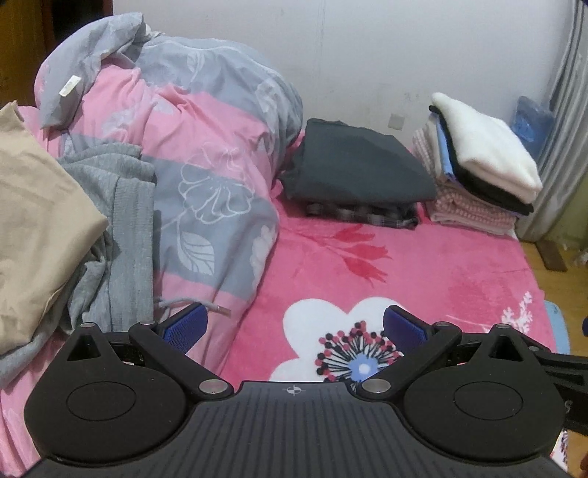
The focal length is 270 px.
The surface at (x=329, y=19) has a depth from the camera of 96 centimeters.
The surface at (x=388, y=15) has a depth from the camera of 90 centimeters.
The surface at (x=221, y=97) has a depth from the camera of 41 centimeters.
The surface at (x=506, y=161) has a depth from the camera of 41 centimeters.
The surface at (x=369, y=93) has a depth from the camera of 121 centimeters.
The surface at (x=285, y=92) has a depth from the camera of 51 centimeters.
